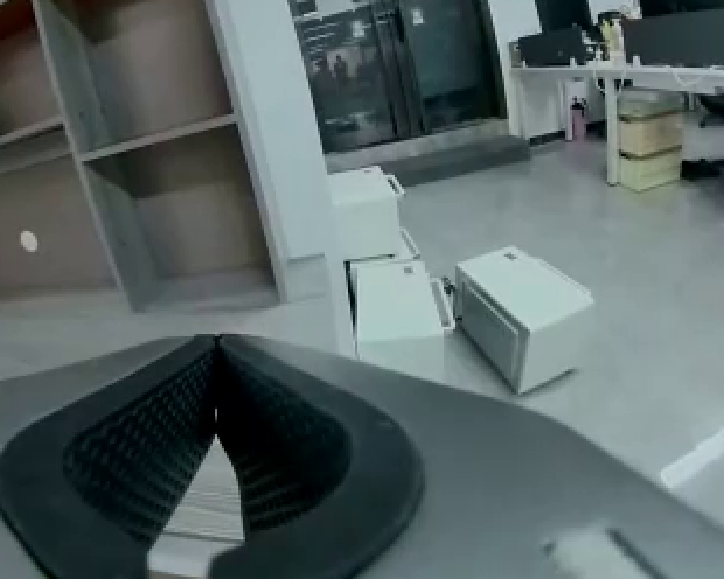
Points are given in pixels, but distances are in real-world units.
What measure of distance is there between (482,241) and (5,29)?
2.22 m

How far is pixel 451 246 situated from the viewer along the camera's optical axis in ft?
6.92

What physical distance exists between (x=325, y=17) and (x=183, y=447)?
329.0 cm

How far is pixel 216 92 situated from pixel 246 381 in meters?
0.51

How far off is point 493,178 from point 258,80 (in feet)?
9.00

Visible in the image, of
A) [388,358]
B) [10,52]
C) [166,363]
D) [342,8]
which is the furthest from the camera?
[342,8]

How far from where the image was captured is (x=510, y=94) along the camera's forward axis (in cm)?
305.2

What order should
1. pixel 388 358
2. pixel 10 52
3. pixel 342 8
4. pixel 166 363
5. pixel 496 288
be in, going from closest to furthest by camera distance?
pixel 166 363, pixel 10 52, pixel 388 358, pixel 496 288, pixel 342 8

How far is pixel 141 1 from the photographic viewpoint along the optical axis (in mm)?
339

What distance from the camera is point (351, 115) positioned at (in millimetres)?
2935

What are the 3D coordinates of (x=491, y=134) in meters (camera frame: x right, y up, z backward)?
(1.287, 1.340, -3.235)

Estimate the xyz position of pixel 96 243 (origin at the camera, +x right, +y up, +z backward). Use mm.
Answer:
(-493, 57, -546)

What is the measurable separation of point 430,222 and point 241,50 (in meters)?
2.07

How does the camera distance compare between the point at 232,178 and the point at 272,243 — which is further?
the point at 232,178

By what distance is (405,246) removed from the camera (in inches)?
61.52

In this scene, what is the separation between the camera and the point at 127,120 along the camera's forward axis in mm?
436

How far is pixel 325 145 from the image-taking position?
3036mm

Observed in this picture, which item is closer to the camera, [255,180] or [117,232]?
[255,180]

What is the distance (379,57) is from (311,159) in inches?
110.90

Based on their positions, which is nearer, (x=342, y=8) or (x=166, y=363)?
(x=166, y=363)

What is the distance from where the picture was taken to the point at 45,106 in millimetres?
389

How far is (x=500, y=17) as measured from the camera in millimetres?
2677

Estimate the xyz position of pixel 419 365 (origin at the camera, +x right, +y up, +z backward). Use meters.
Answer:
(0.169, -0.221, -1.132)
